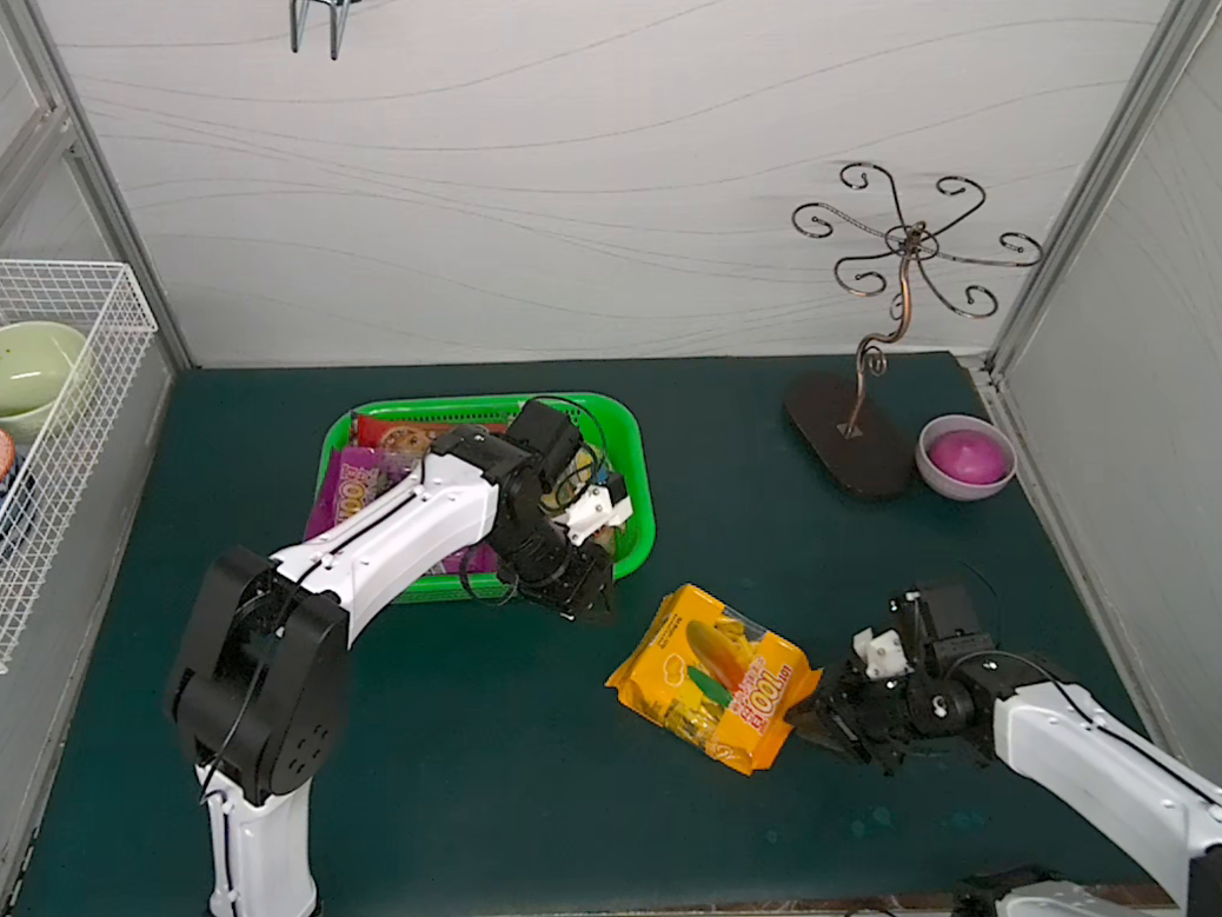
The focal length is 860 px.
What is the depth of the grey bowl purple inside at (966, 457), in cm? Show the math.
Physical span ≈ 12.4 cm
Endpoints: (915, 457), (1017, 457)
Span in pixels = 1017 − 915 = 102 px
Distance from the camera = focal length × physical span / span in pixels = 860 × 12.4 / 102 = 104.5 cm
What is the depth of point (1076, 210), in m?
1.063
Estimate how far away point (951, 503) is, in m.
1.054
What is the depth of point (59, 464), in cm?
66.8
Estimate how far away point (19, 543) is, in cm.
62.2
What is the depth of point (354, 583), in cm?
52.5
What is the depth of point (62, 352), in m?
0.726
